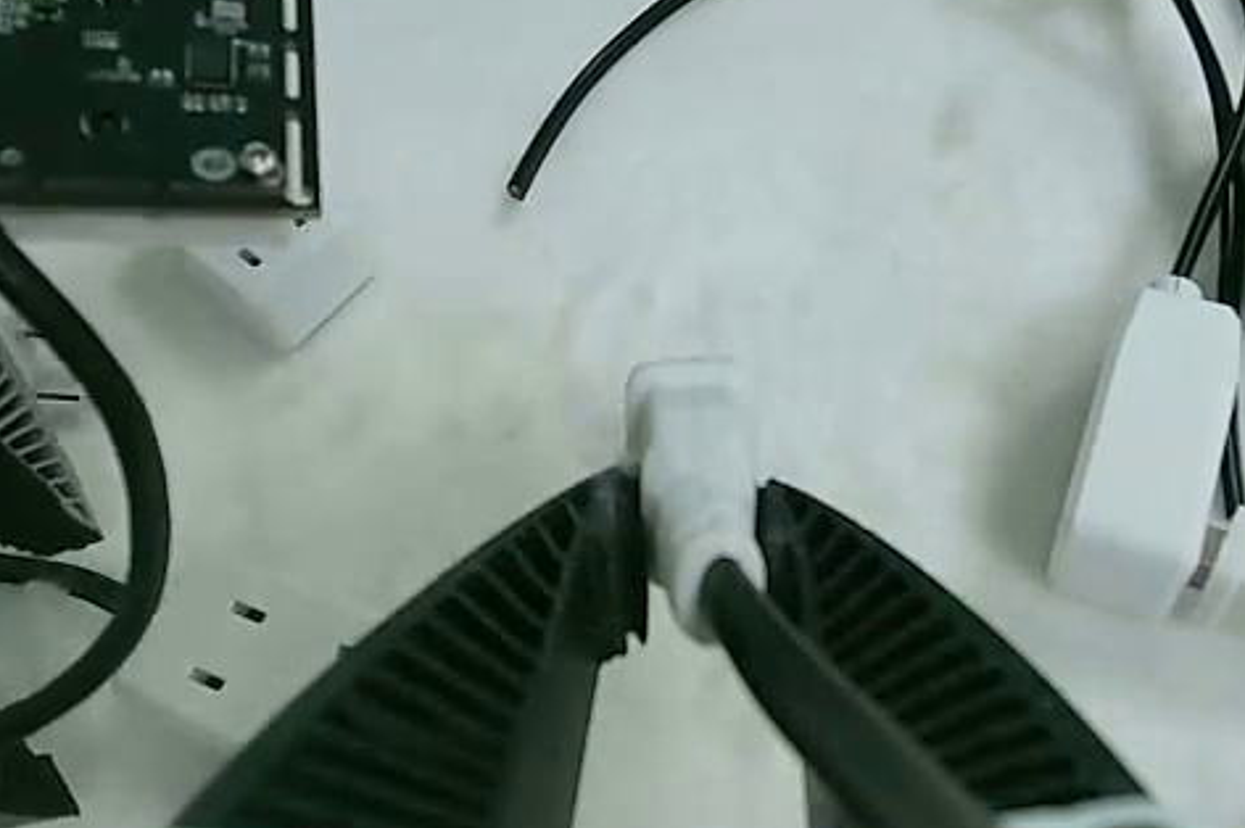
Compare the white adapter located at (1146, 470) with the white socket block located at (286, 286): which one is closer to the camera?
The white adapter
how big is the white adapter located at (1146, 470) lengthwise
5.7 cm
